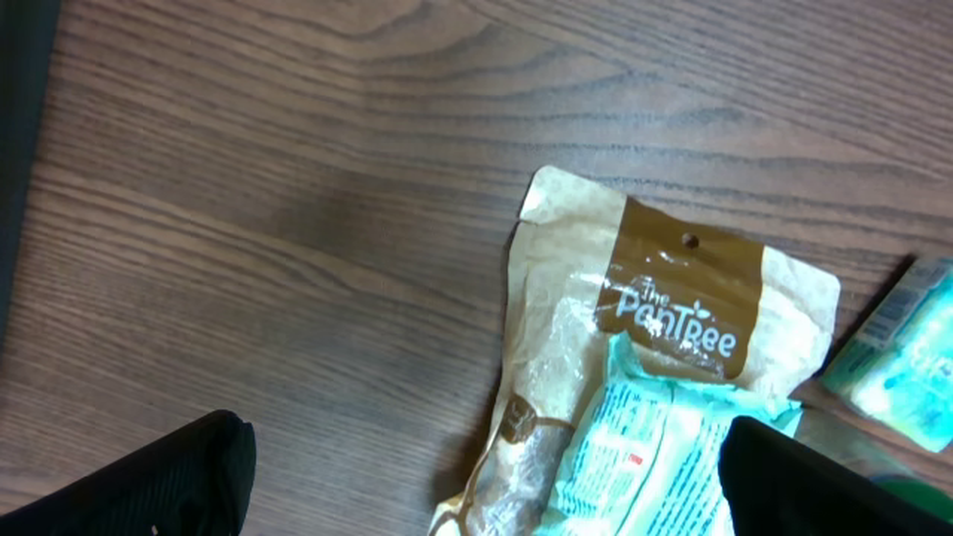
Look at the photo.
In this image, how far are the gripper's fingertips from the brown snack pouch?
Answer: 15.8 cm
